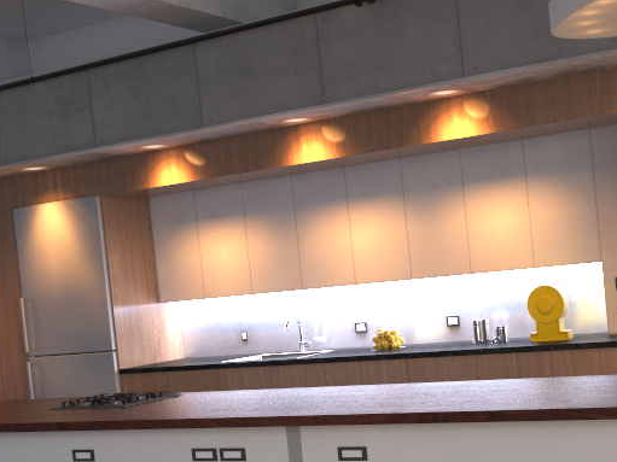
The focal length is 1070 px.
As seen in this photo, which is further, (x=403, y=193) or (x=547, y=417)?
(x=403, y=193)

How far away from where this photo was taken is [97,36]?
375 inches

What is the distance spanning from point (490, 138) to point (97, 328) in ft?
11.8

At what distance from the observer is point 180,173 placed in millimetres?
8324

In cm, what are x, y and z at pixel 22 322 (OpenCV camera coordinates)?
(-237, 77, 917)

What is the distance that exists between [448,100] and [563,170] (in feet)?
3.04

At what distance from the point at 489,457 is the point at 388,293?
11.9 ft

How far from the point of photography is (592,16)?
4.79 m

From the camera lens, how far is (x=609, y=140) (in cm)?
701

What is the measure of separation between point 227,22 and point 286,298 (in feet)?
7.48

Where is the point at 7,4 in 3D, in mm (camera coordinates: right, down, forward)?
(-2314, -1747, 8751)

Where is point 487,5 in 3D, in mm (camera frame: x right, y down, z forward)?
(1059, -1334, 6370)

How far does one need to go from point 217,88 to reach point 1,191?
2814 mm

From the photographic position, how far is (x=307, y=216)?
834 cm

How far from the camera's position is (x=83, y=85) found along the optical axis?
26.8ft

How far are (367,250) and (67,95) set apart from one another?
2.51 m

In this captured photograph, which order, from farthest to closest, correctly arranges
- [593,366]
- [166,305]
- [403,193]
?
[166,305] > [403,193] > [593,366]

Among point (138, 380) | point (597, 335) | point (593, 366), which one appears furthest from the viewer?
point (138, 380)

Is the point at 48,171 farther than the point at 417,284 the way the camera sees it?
Yes

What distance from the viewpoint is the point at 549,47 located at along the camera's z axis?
20.2 feet

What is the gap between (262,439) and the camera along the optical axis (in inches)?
209

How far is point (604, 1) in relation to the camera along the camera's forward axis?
453 centimetres

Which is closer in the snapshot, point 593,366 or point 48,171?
point 593,366
